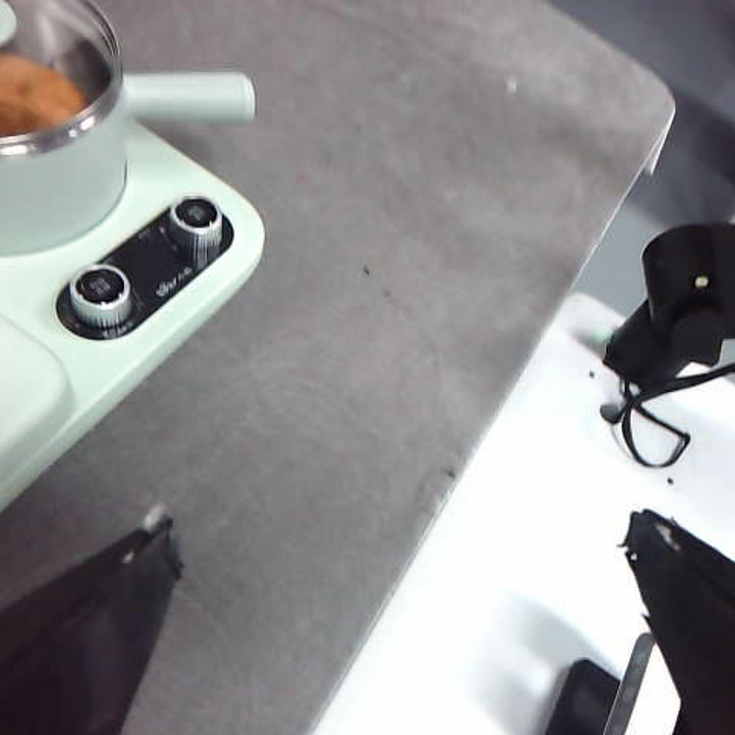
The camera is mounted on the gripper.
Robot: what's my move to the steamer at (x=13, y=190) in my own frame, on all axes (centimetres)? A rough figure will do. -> You'd move 22 cm to the left, 3 cm up and 29 cm forward.
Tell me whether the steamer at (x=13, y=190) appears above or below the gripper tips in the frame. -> In the frame, the steamer at (x=13, y=190) is above the gripper tips.
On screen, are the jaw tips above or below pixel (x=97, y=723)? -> The jaw tips appear above pixel (x=97, y=723) in the photo.
